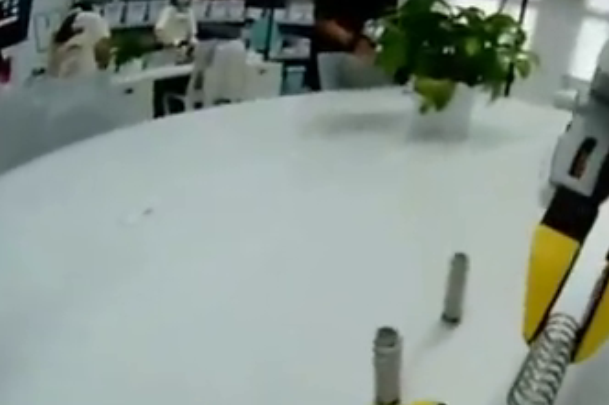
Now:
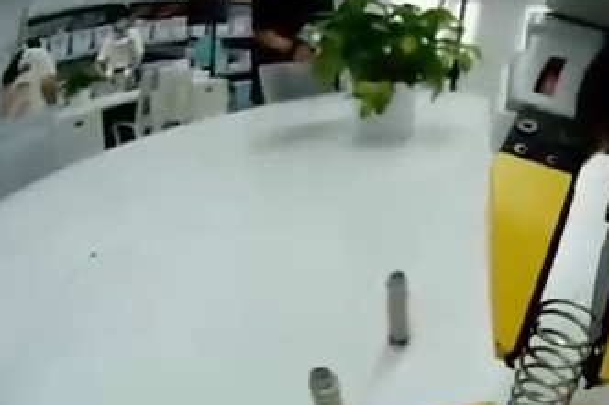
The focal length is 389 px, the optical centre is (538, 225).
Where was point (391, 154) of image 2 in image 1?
[450, 148]
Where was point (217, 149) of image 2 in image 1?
[275, 127]
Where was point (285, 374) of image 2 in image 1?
[339, 337]
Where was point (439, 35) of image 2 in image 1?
[501, 40]
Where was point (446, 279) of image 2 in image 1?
[498, 269]
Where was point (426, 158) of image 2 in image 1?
[481, 157]
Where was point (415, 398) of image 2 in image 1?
[463, 371]
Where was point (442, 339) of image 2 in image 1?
[492, 322]
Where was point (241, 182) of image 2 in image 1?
[299, 160]
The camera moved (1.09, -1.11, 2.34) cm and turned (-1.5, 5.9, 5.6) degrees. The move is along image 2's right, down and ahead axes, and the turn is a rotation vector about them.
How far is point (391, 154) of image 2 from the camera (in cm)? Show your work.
Match in image 1: (450, 148)
Lens distortion: too large to triangulate
Depth by eye: about 69.2 cm
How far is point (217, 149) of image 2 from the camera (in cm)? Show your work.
Match in image 1: (275, 127)
Lens distortion: too large to triangulate
Depth by eye: about 58.6 cm
